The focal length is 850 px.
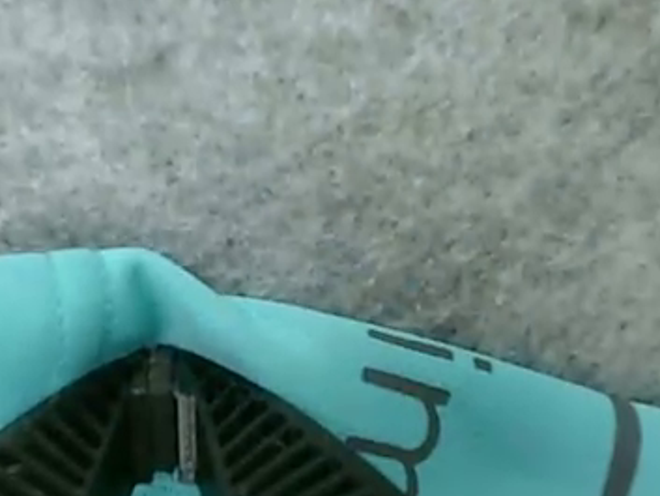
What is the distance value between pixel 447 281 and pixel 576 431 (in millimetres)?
27

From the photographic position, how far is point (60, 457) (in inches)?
3.76

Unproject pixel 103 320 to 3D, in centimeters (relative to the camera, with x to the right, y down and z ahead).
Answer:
(-3.0, 1.0, 11.1)

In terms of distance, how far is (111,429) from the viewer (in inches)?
4.00

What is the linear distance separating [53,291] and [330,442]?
40 millimetres

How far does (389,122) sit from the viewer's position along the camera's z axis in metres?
0.111

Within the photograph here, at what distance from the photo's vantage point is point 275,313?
11.6cm

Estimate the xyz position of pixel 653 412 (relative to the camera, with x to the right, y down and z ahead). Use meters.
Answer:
(0.044, 0.022, 0.126)

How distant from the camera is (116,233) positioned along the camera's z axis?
11.2 cm

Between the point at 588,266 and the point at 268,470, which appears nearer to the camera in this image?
the point at 268,470

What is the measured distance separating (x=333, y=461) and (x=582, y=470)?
45 mm

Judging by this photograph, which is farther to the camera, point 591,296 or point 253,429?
point 591,296

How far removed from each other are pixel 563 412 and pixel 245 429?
46mm

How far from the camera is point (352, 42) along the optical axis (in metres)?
0.107

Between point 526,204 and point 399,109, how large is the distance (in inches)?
0.85

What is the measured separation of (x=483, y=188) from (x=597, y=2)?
0.086 feet

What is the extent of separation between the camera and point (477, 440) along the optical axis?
12.3 centimetres

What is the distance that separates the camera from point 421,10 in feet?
0.349

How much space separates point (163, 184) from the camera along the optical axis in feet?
0.362

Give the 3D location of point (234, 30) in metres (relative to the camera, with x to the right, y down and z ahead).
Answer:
(-0.012, -0.027, 0.104)
